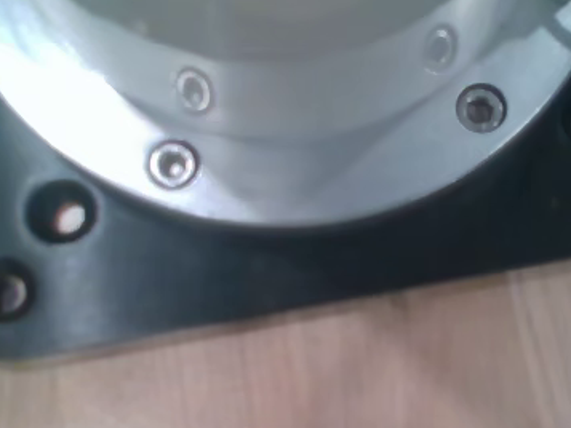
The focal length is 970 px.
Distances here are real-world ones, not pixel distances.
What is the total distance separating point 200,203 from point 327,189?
2.2 centimetres

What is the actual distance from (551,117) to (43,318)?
0.325ft

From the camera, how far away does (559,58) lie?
17.0cm

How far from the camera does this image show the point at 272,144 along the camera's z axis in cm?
16.9

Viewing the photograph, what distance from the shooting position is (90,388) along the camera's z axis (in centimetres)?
17.9

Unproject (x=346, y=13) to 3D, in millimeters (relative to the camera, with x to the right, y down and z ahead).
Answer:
(8, -27, 135)

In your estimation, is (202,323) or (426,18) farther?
(202,323)

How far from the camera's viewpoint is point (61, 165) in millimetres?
181

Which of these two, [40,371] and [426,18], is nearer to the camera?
[426,18]

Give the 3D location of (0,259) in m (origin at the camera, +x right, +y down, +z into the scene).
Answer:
(-0.051, 0.008, 0.179)

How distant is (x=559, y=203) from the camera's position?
0.18 metres

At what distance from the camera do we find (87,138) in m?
0.17

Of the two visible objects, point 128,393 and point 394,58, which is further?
point 128,393

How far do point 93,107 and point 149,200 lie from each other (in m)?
0.02

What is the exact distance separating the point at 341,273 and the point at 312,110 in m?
0.03

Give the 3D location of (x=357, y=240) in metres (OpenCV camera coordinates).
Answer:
(0.013, 0.005, 0.177)

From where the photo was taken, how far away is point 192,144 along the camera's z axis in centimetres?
17.1

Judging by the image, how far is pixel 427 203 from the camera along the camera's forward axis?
0.575 ft

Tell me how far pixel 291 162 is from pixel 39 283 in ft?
0.17

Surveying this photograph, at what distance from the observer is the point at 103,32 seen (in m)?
0.16
